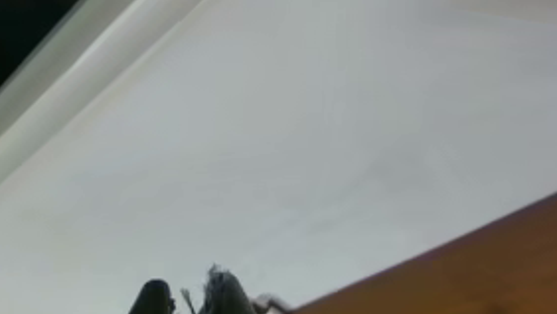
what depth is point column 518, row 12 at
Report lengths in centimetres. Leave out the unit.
36.9

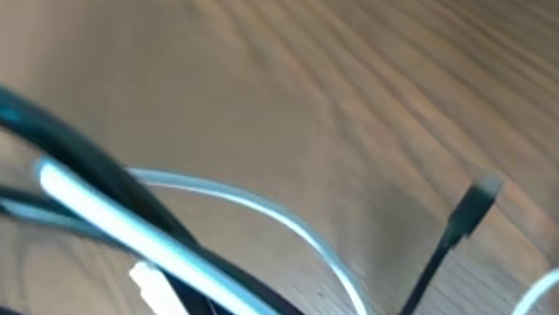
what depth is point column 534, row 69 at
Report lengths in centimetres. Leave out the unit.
28.2

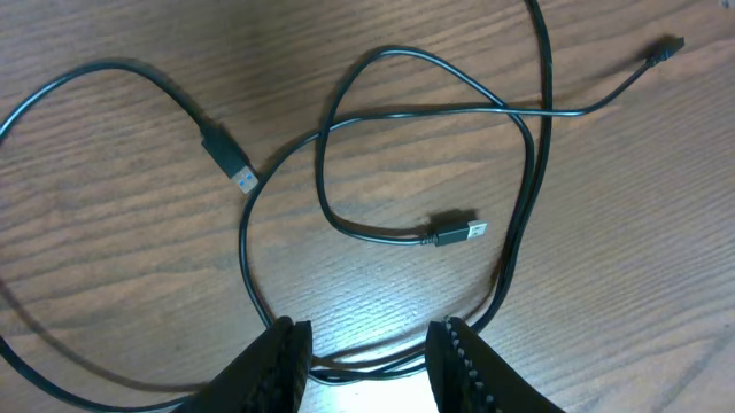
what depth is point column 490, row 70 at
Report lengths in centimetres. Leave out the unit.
24.6

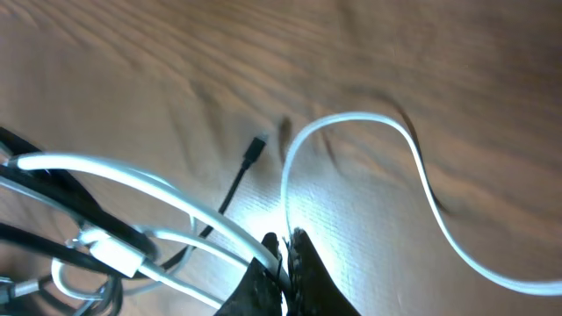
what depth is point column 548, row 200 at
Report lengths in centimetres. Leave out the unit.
17.5

